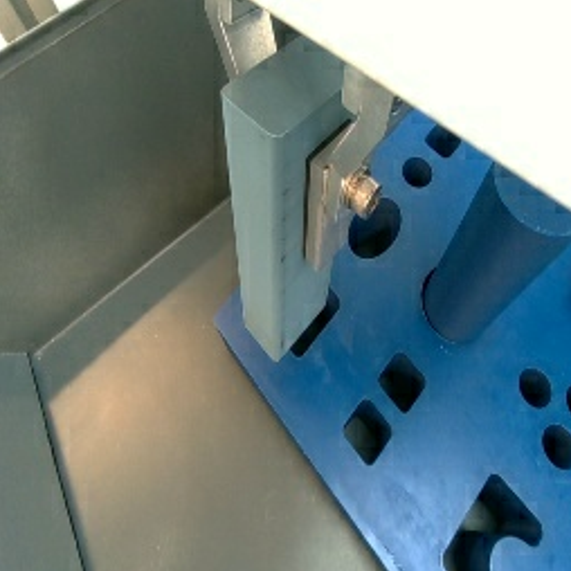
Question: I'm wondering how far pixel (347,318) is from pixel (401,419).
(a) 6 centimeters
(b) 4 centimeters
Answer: (a) 6 centimeters

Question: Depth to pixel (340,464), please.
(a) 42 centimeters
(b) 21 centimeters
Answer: (b) 21 centimeters

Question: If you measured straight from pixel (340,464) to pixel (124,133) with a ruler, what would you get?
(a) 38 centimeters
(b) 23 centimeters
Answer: (b) 23 centimeters

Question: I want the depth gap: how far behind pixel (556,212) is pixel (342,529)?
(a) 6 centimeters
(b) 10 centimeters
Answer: (b) 10 centimeters

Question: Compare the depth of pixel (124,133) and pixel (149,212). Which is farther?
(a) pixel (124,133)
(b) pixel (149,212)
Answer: (b) pixel (149,212)

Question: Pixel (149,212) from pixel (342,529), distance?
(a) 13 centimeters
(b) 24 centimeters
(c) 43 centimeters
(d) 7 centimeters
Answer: (b) 24 centimeters

